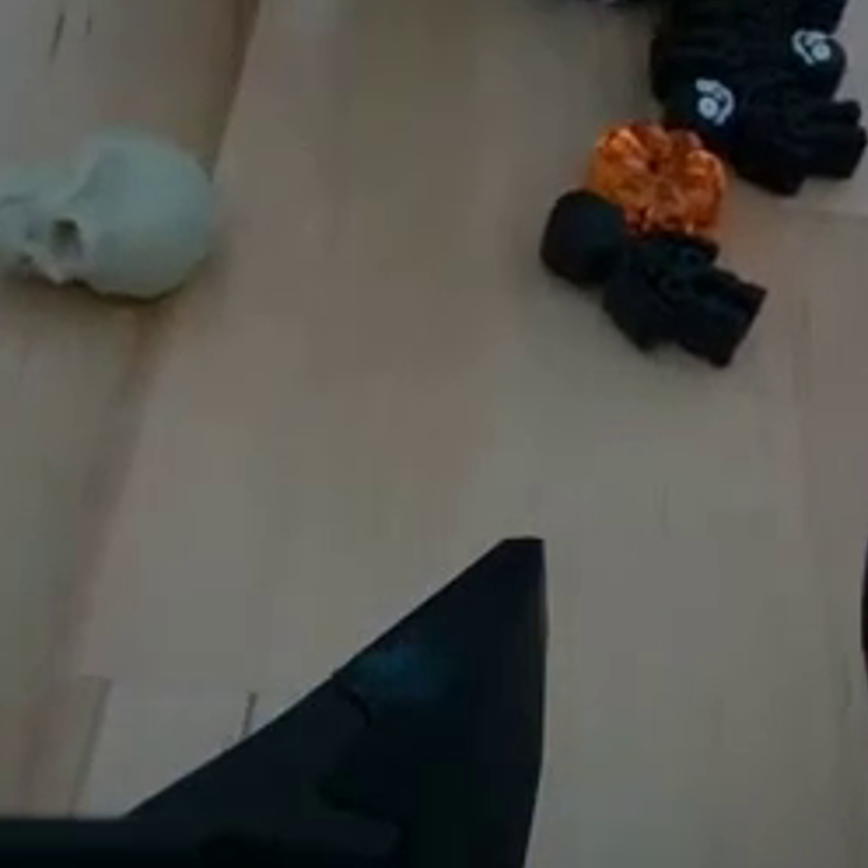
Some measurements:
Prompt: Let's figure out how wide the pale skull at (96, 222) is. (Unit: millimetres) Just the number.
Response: 28

